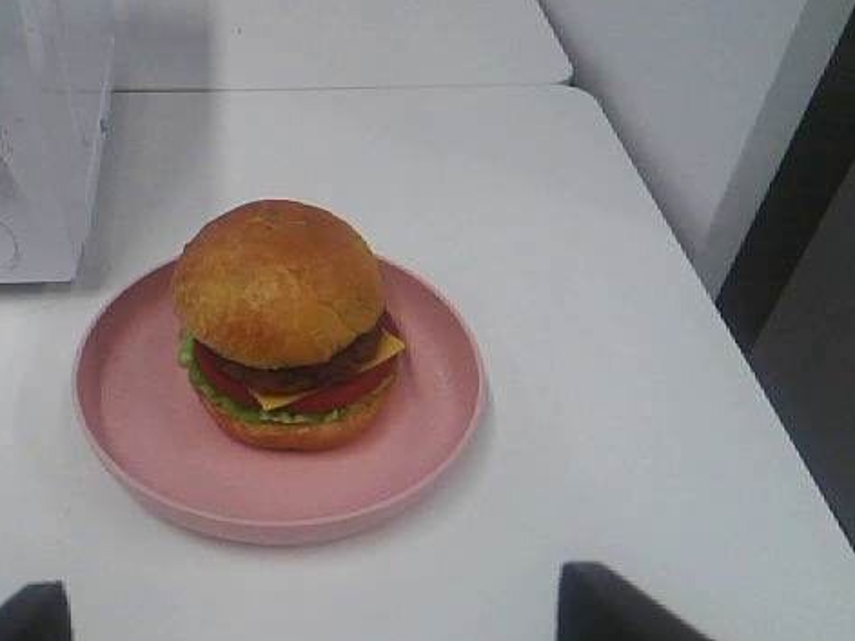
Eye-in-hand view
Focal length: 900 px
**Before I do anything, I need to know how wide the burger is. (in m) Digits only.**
0.106

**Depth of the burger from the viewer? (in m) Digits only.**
0.410

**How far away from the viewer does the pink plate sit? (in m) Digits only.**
0.436

